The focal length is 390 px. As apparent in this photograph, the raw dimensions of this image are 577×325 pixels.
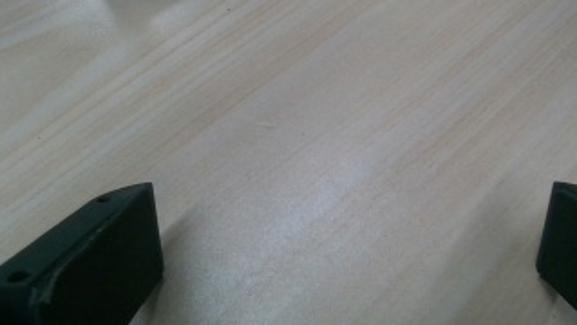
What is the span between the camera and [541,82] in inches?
5.51

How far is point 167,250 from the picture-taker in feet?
0.36

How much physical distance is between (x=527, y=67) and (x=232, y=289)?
0.13m

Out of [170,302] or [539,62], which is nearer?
[170,302]

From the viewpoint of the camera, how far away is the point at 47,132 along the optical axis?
0.14 meters

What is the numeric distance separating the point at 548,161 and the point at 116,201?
5.01 inches

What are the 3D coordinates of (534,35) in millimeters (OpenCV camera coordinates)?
(98, -51, 151)

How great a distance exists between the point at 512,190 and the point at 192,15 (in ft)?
0.45

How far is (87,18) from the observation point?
0.540 ft

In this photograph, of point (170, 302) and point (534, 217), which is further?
point (534, 217)

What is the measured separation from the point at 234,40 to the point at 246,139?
0.152 feet

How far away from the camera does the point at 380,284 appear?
4.26 inches

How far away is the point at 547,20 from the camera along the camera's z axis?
6.08 inches

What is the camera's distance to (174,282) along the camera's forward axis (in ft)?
0.31

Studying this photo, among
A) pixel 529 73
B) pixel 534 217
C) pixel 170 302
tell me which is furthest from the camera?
pixel 529 73

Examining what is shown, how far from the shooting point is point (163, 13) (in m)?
0.17

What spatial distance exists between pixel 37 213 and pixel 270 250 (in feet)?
0.24

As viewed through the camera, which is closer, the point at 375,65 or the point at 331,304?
the point at 331,304

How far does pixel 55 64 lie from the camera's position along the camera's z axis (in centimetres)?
15.4

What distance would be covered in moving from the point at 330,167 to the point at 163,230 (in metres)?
0.06

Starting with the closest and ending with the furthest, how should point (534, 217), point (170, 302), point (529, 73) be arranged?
point (170, 302)
point (534, 217)
point (529, 73)

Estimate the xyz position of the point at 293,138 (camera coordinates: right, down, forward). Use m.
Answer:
(0.002, -0.008, 0.134)

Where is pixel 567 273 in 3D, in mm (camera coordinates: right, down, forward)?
(59, 23, 78)
